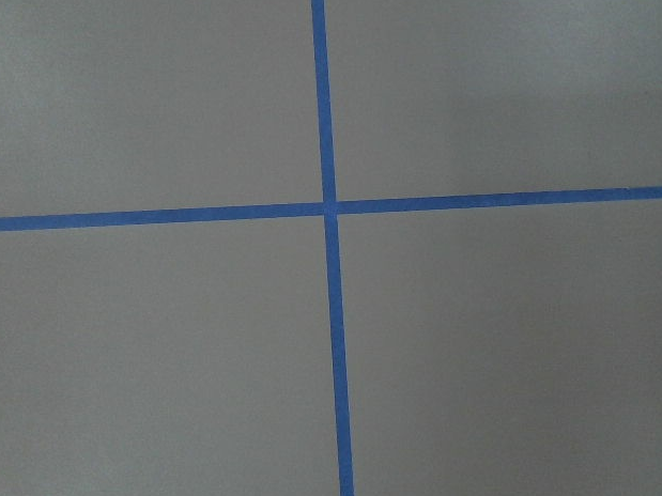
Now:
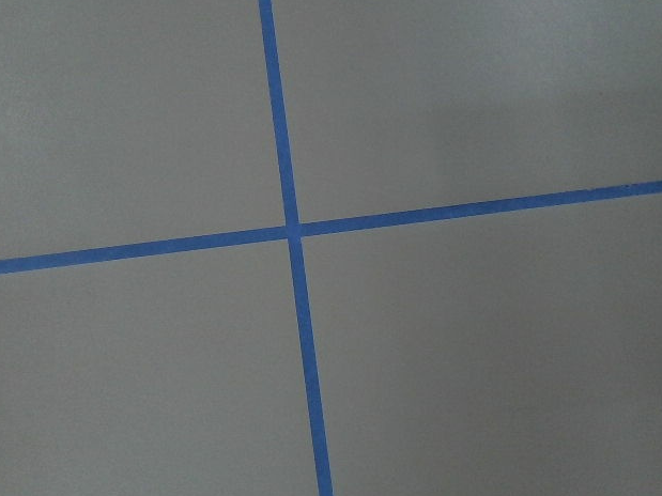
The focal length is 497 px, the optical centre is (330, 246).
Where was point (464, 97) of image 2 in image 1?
[509, 87]
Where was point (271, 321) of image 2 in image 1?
[302, 295]
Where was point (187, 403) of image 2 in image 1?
[214, 370]
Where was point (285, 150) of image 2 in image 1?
[326, 126]
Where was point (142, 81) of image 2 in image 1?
[189, 48]
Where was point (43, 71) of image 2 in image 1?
[91, 30]
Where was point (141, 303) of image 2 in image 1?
[175, 268]
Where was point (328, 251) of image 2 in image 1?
[363, 231]
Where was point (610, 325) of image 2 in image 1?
[638, 324]
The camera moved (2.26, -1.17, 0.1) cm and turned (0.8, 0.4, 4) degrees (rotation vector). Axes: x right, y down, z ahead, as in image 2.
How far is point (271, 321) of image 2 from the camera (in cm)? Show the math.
Match in image 1: (302, 295)
Lens distortion: small
With the camera's turn undone = (302, 295) rotated by (-0.8, -0.4, -4) degrees = (302, 304)
Parallax in x = 302 - 271 = 31 px
Pixels from centre = 302 - 330 = -28 px
Depth = (focal length · move right - pixels from centre · move ahead) / parallax = (497 · 2.26 - (-28) · 0.1) / 31 = (1123.22 - (-2.8)) / 31 = 1126.02 / 31 = 36.3 cm
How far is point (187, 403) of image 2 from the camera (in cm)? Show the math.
Match in image 1: (214, 370)
Lens distortion: small
With the camera's turn undone = (214, 370) rotated by (-0.8, -0.4, -4) degrees = (219, 386)
Parallax in x = 219 - 187 = 32 px
Pixels from centre = 219 - 330 = -111 px
Depth = (focal length · move right - pixels from centre · move ahead) / parallax = (497 · 2.26 - (-111) · 0.1) / 32 = (1123.22 - (-11.1)) / 32 = 1134.32 / 32 = 35.4 cm
